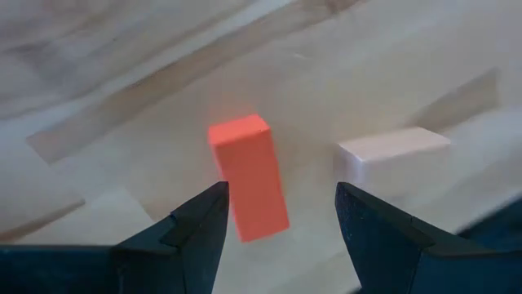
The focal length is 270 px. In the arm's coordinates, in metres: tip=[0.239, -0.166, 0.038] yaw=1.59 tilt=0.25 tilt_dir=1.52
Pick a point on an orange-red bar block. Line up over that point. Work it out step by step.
Orange-red bar block: at (248, 176)
Going straight down, the gripper lands at: (271, 171)
Offset right in the picture ≈ -0.011 m
Offset up in the picture ≈ -0.002 m
Picture right, in the arm's axes = (cos(yaw), sin(yaw)) = (cos(1.59), sin(1.59)) = (-0.019, 1.000)
Picture up, in the arm's axes = (-sin(yaw), cos(yaw)) = (-1.000, -0.019)
Move = offset right · picture right + offset up · picture up = -0.011 · (-0.019, 1.000) + (-0.002) · (-1.000, -0.019) = (0.002, -0.011) m
New position = tip + move = (0.239, -0.166) + (0.002, -0.011) = (0.241, -0.177) m
Distance to move = √(0.002² + (-0.011)²) = 0.011 m
Lined up before the move (within 0.02 m)? 0.011 < 0.02, so yes
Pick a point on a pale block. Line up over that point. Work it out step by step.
Pale block: at (391, 155)
Going straight down, the gripper lands at: (271, 171)
Offset right in the picture ≈ 0.068 m
Offset up in the picture ≈ 0.002 m
Picture right, in the arm's axes = (cos(yaw), sin(yaw)) = (cos(1.59), sin(1.59)) = (-0.019, 1.000)
Picture up, in the arm's axes = (-sin(yaw), cos(yaw)) = (-1.000, -0.019)
Move = offset right · picture right + offset up · picture up = 0.068 · (-0.019, 1.000) + 0.002 · (-1.000, -0.019) = (-0.003, 0.068) m
New position = tip + move = (0.239, -0.166) + (-0.003, 0.068) = (0.236, -0.098) m
Distance to move = √((-0.003)² + 0.068²) = 0.068 m
Lined up before the move (within 0.02 m)? 0.068 ≥ 0.02, so no
